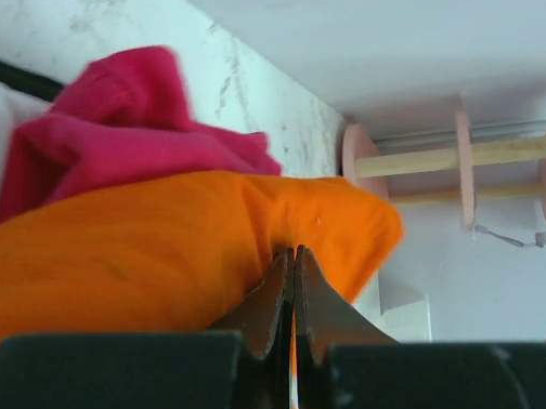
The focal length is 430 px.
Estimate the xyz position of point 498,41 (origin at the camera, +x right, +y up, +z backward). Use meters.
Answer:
(0.222, 0.161, -0.401)

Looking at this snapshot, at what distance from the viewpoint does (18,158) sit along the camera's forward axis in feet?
0.367

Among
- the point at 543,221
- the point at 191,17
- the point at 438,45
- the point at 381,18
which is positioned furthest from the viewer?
the point at 543,221

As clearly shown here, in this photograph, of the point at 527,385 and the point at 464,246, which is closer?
the point at 527,385

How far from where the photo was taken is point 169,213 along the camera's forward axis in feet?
0.362

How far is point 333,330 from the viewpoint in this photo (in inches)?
3.01

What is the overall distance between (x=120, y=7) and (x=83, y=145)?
6.53 inches

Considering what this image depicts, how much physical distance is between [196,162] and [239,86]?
246 mm

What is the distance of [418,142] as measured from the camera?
92.0cm

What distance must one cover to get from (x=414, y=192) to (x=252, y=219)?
2.915 feet

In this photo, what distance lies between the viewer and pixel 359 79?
512mm

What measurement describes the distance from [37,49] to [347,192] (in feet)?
0.485

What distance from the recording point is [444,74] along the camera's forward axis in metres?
0.502

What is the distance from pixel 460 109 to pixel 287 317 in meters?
0.615

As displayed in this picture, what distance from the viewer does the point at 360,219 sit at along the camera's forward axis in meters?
0.186

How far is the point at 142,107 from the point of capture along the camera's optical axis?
5.41 inches

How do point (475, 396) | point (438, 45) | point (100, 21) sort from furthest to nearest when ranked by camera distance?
point (438, 45) > point (100, 21) > point (475, 396)

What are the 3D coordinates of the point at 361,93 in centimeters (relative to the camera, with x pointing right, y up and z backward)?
(12.2, 15.3, -57.7)

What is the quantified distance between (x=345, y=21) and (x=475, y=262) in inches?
29.29

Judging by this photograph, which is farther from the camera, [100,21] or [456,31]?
[456,31]

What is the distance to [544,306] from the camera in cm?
86.1

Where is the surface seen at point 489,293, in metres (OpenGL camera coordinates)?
(0.476, -0.197, -0.905)
